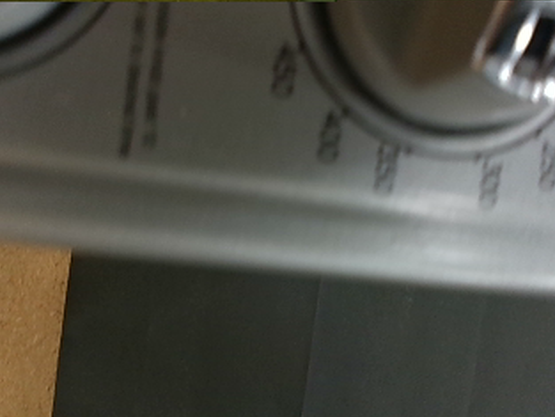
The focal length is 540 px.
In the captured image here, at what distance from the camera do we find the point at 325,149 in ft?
0.217

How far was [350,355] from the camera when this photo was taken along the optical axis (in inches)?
16.46

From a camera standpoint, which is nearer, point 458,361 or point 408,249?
point 408,249

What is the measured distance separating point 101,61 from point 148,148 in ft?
0.036

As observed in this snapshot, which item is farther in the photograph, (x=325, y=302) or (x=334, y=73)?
(x=325, y=302)

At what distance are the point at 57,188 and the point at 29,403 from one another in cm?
38.2

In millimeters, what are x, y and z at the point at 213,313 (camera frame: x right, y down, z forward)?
(-50, 81, 424)

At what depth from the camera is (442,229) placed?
69mm

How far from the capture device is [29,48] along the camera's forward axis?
6.2cm

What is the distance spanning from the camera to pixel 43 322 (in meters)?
0.392

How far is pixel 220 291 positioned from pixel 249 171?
36.8 cm

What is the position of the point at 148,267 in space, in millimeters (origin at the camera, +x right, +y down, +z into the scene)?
(-101, 46, 427)

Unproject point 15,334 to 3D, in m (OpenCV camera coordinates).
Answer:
(-0.166, 0.080, 0.349)

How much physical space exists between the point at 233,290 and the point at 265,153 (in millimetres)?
367

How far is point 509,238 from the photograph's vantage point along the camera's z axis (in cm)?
7.1

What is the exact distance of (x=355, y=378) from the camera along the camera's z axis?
0.419 m

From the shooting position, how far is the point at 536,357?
41.0 centimetres

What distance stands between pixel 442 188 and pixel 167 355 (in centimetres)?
39.2

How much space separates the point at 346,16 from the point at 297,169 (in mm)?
19

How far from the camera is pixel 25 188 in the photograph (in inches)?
2.45

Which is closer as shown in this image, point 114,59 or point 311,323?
point 114,59
